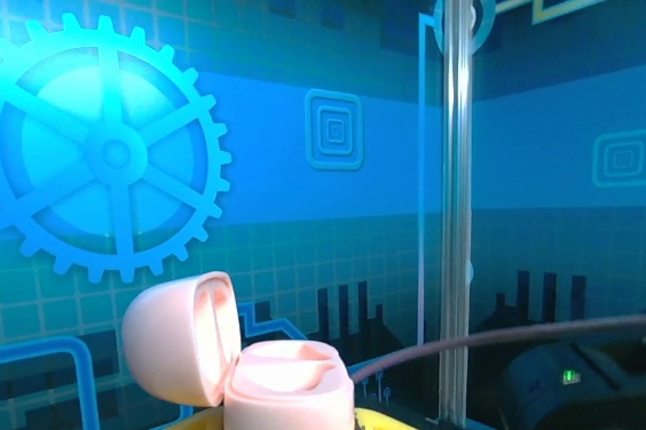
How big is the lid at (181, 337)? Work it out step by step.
Real size ≈ 2.2 cm
Edges: (174, 281), (190, 405)
Size in the image = √((190 - 174)² + (405 - 281)²) = 125 px
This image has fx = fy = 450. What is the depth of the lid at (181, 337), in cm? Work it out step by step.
Distance from the camera = focal length × real size / size in the image = 450 × 2.2 / 125 = 7.9 cm
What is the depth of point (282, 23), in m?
0.606
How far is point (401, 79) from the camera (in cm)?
74.8
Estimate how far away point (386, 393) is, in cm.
80.3
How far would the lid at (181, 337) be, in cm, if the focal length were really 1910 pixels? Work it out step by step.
Distance from the camera = focal length × real size / size in the image = 1910 × 2.2 / 125 = 33.6 cm
